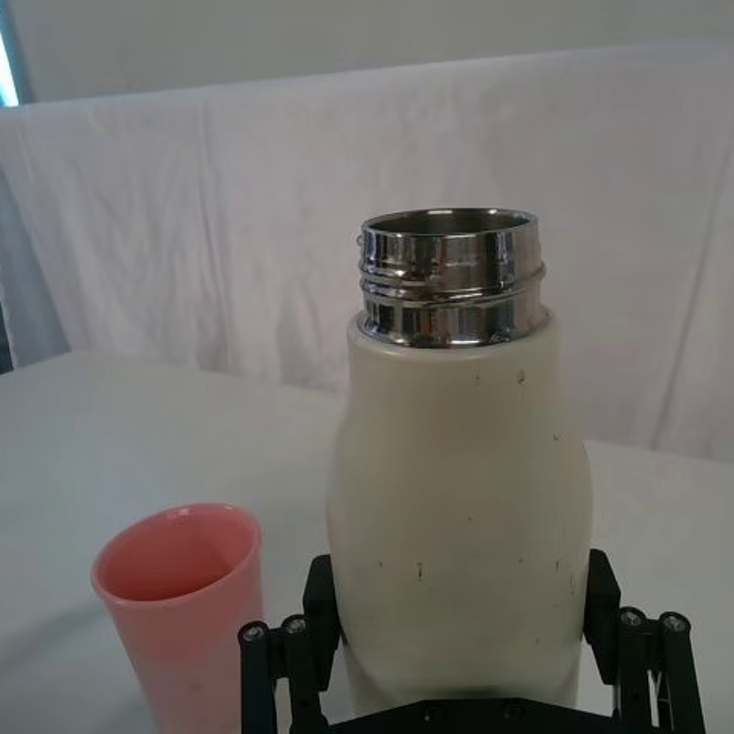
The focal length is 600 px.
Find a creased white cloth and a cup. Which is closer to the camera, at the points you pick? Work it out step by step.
Creased white cloth: at (722, 190), depth ≈ 45.5 cm
Cup: at (178, 577), depth ≈ 28.3 cm
Comparison: 28.3 < 45.5
Closer to the camera: cup
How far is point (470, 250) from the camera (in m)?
0.12
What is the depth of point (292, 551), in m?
0.39
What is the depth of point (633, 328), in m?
0.52
